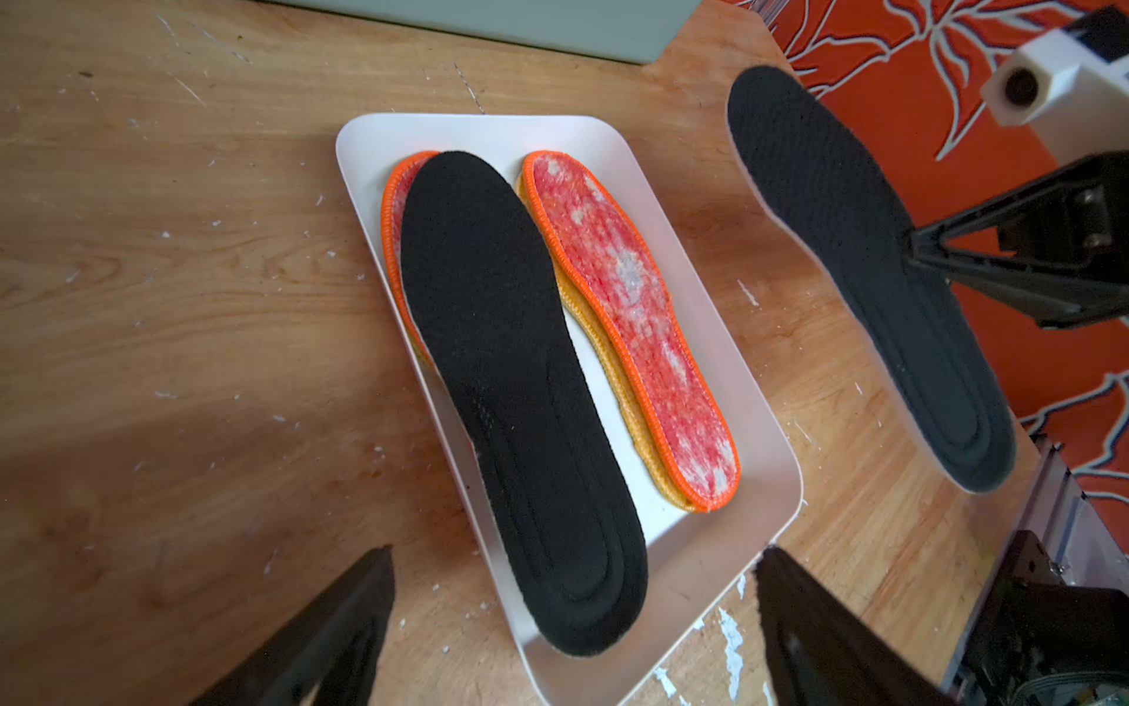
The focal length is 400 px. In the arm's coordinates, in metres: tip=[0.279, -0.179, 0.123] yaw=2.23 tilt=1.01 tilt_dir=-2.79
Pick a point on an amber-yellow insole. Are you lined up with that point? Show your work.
Amber-yellow insole: pixel (632, 429)
Going straight down, the gripper lands at: (470, 562)
Gap right in the picture ~ 0.087 m
Gap up in the picture ~ 0.065 m
Picture right, in the arm's axes = (cos(yaw), sin(yaw)) = (cos(2.23), sin(2.23)) = (-0.612, 0.790)
Picture up, in the arm's axes = (-sin(yaw), cos(yaw)) = (-0.790, -0.612)
Move = gap right * picture right + gap up * picture up = 0.087 * (-0.612, 0.790) + 0.065 * (-0.790, -0.612) = (-0.105, 0.029) m
Target = tip + move = (0.279, -0.179) + (-0.105, 0.029) = (0.174, -0.150) m
Length of the move = sqrt((-0.105)**2 + 0.029**2) = 0.109 m
Lined up (within 0.02 m)? 0.109 >= 0.02, so no
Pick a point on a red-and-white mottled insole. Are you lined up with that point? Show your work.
Red-and-white mottled insole: pixel (390, 215)
Going straight down, the gripper lands at: (470, 562)
Gap right in the picture ~ -0.062 m
Gap up in the picture ~ 0.143 m
Picture right, in the arm's axes = (cos(yaw), sin(yaw)) = (cos(2.23), sin(2.23)) = (-0.612, 0.790)
Picture up, in the arm's axes = (-sin(yaw), cos(yaw)) = (-0.790, -0.612)
Move = gap right * picture right + gap up * picture up = -0.062 * (-0.612, 0.790) + 0.143 * (-0.790, -0.612) = (-0.075, -0.136) m
Target = tip + move = (0.279, -0.179) + (-0.075, -0.136) = (0.204, -0.315) m
Length of the move = sqrt((-0.075)**2 + (-0.136)**2) = 0.155 m
Lined up (within 0.02 m)? 0.155 >= 0.02, so no
